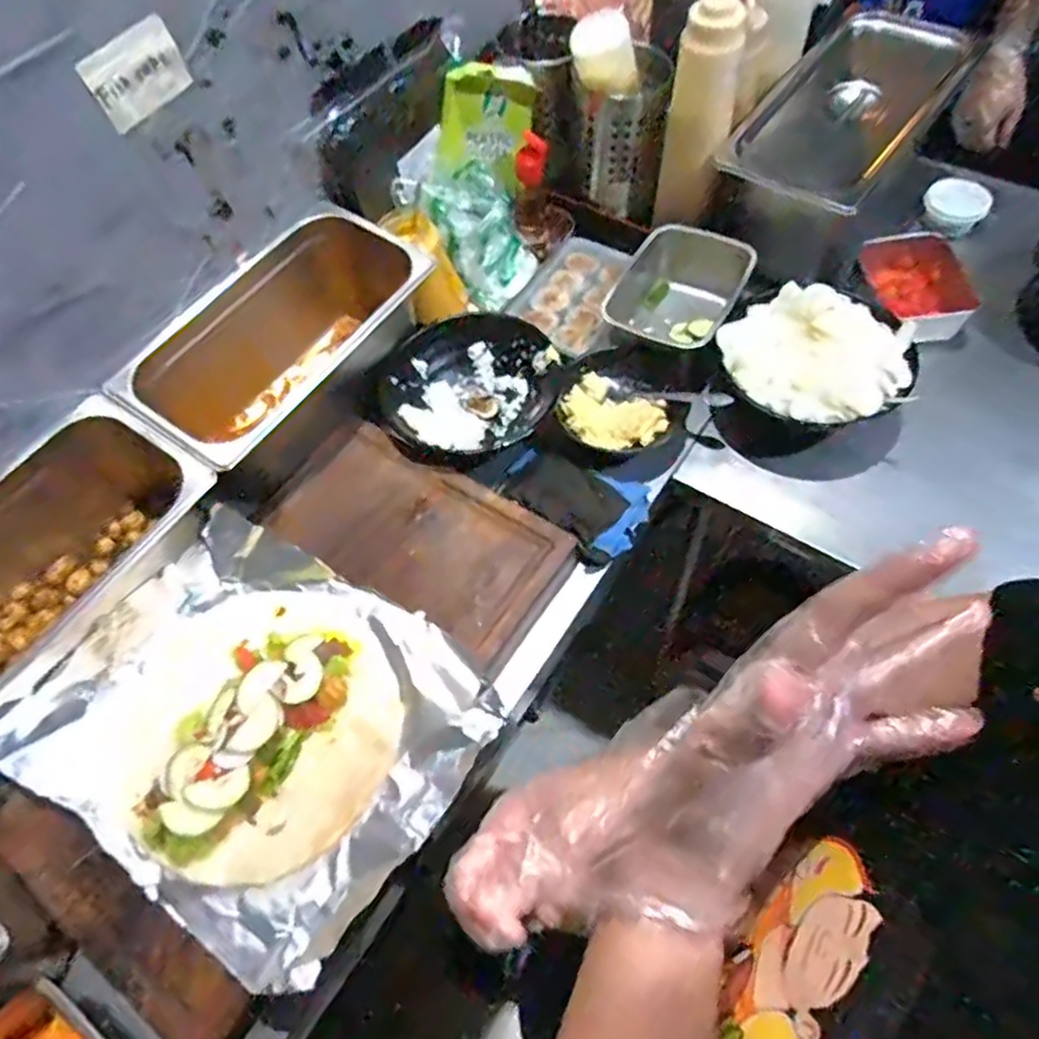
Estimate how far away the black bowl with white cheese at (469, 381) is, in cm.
77.1
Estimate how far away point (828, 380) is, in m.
0.684
